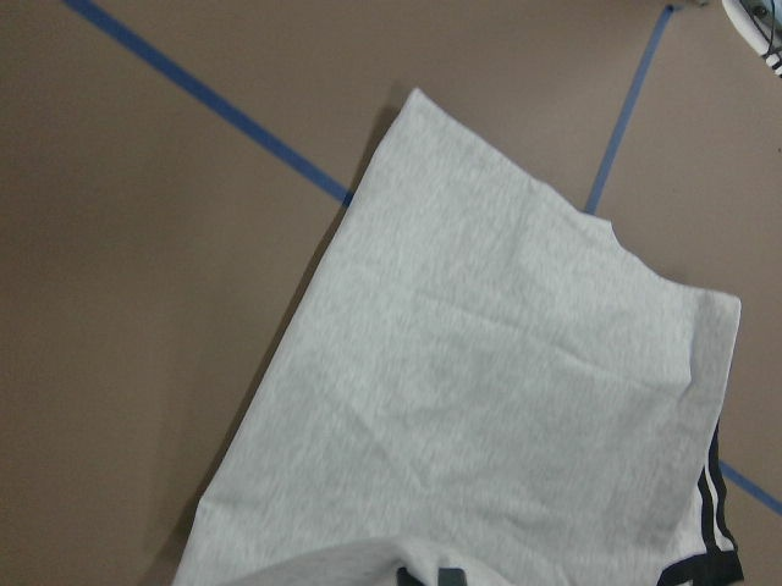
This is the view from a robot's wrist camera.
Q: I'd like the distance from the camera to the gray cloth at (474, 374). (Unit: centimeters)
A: 37.2cm
